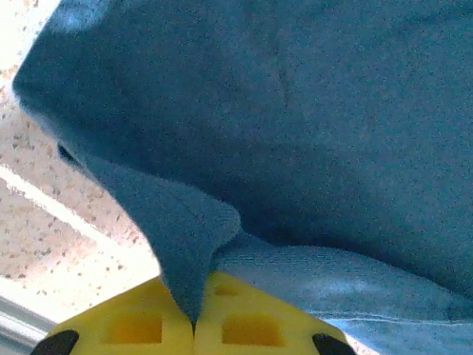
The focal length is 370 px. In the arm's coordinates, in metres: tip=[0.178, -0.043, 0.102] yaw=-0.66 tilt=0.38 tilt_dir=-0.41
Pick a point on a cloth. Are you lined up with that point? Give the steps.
Cloth: pixel (275, 93)
Going straight down, the gripper lands at: (127, 165)
Error right in the picture ≈ 0.074 m
Error up in the picture ≈ 0.027 m
Picture right, in the arm's axes = (cos(yaw), sin(yaw)) = (cos(-0.66), sin(-0.66)) = (0.790, -0.613)
Picture up, in the arm's axes = (-sin(yaw), cos(yaw)) = (0.613, 0.790)
Move = error right * picture right + error up * picture up = 0.074 * (0.790, -0.613) + 0.027 * (0.613, 0.790) = (0.075, -0.024) m
Target = tip + move = (0.178, -0.043) + (0.075, -0.024) = (0.253, -0.067) m
Length of the move = sqrt(0.075^2 + (-0.024)^2) = 0.079 m
Lined up (within 0.02 m)? 0.079 >= 0.02, so no
